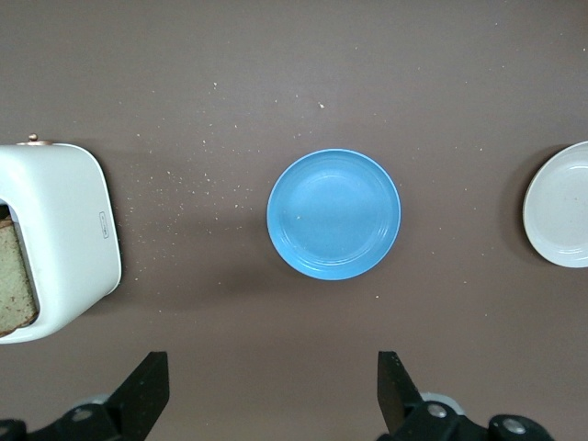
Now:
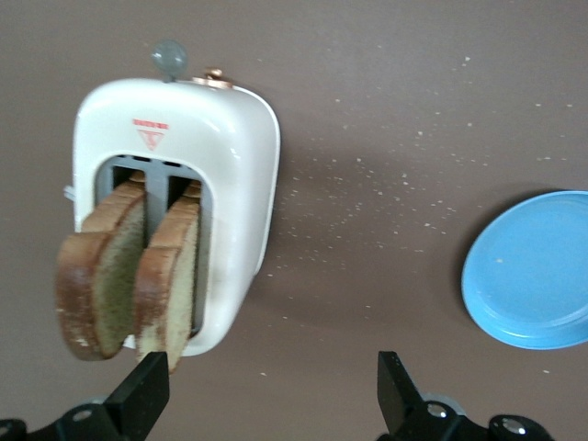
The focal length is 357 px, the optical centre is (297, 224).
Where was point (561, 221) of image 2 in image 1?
[327, 176]
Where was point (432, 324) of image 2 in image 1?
[274, 283]
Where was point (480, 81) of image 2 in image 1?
[230, 96]
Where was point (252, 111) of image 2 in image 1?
[51, 154]
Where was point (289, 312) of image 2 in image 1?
[162, 306]
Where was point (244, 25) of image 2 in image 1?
[56, 101]
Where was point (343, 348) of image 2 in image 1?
[215, 324]
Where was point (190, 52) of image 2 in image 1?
[23, 129]
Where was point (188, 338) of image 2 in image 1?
[35, 321]
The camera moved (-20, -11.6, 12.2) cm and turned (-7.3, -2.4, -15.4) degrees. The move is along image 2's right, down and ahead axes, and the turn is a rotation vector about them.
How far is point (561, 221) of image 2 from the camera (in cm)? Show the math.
Same point in image 1: (327, 176)
Lens distortion: small
With the camera's turn undone = (327, 176) rotated by (7.3, 2.4, 15.4) degrees = (361, 141)
Parallax in x = 361 − 561 = -200 px
Pixels from centre = 361 − 297 = 64 px
Depth = (focal length × move right − pixels from centre × move ahead) ÷ parallax = (357 × (-20) − 64 × 12.2) ÷ (-200) = (-7140 − 780.8) ÷ (-200) = -7920.8 ÷ (-200) = 39.6 cm
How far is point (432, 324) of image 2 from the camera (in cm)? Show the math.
Same point in image 1: (274, 283)
Lens distortion: small
With the camera's turn undone = (274, 283) rotated by (7.3, 2.4, 15.4) degrees = (280, 231)
Parallax in x = 280 − 432 = -152 px
Pixels from centre = 280 − 297 = -17 px
Depth = (focal length × move right − pixels from centre × move ahead) ÷ parallax = (357 × (-20) − (-17) × 12.2) ÷ (-152) = (-7140 − (-207.4)) ÷ (-152) = -6932.6 ÷ (-152) = 45.6 cm
